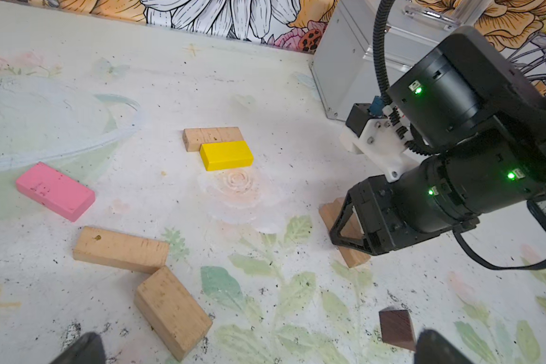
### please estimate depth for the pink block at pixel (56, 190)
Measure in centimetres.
29.4 cm.

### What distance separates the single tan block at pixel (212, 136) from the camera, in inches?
16.0 in.

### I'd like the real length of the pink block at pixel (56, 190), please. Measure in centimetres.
6.4 cm.

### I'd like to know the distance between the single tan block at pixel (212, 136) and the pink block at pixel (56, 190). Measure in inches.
7.0 in.

